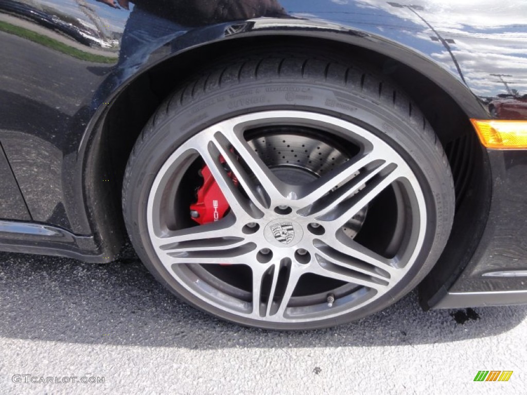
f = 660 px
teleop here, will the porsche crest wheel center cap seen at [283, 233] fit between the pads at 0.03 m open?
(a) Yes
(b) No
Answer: b
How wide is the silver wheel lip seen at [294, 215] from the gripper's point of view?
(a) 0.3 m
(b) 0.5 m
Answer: b
